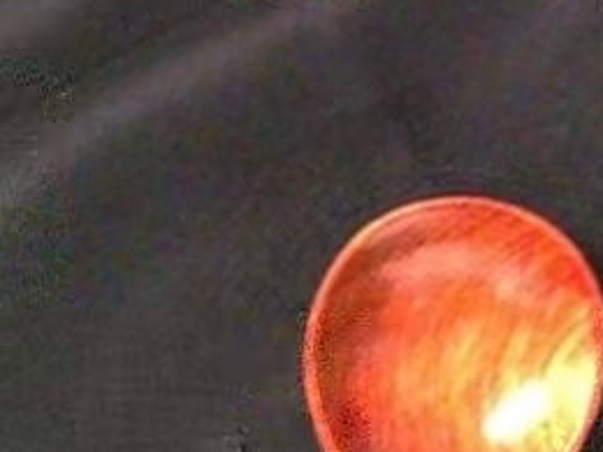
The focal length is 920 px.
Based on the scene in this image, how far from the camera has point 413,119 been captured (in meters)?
0.219

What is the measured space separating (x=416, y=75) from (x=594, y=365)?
3.19 inches

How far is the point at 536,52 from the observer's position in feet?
0.717

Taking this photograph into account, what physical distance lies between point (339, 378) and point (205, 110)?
75 mm

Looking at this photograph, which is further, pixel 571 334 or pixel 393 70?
pixel 393 70

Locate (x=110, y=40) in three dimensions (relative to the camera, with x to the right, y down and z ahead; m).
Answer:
(-0.048, -0.047, 0.230)

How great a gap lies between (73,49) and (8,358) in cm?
7.6

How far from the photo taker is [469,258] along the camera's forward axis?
18.7 cm

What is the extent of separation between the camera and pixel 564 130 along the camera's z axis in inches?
8.45

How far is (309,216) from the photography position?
0.711 ft

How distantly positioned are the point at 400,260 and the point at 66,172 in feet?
0.284

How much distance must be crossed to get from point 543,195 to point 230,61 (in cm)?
8.3

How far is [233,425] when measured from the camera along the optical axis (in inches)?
8.35

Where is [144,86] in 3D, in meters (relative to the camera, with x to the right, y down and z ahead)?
(-0.038, -0.035, 0.227)

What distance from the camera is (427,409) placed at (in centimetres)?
19.2

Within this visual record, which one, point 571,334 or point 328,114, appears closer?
point 571,334

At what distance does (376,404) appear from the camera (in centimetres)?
19.3

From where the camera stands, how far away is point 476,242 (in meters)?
0.186

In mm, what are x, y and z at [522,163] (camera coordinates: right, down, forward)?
(53, -15, 214)

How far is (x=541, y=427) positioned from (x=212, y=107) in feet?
0.347
